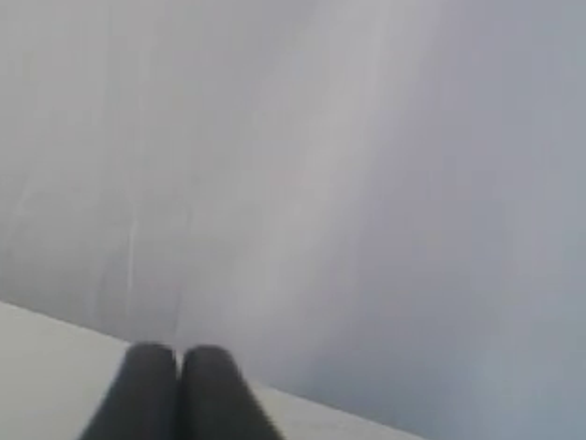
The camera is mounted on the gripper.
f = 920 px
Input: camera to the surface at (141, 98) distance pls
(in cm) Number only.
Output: 68.9
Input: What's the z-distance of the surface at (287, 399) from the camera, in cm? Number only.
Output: 74.1
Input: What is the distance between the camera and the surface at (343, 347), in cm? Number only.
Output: 71.1
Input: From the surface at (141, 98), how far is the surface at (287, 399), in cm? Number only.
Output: 26.2
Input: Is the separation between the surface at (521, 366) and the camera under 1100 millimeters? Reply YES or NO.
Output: YES
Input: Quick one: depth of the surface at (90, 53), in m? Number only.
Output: 0.689
